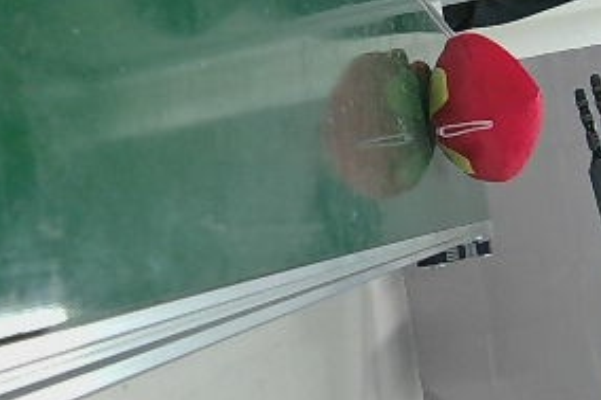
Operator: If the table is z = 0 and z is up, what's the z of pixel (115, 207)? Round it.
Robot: Its height is 0 cm.
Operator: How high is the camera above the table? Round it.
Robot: The camera is at 13 cm.
